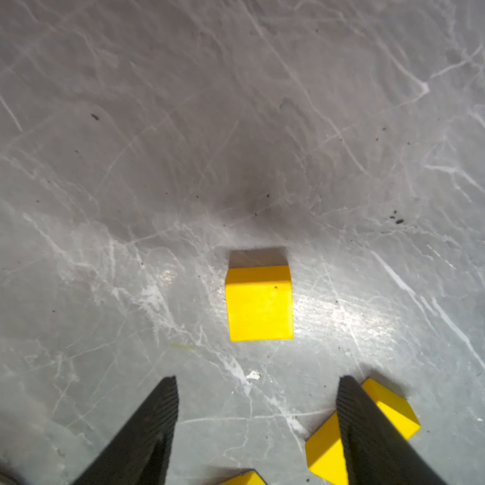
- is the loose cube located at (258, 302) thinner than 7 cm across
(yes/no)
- yes
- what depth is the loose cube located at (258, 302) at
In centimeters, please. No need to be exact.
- About 12 cm.
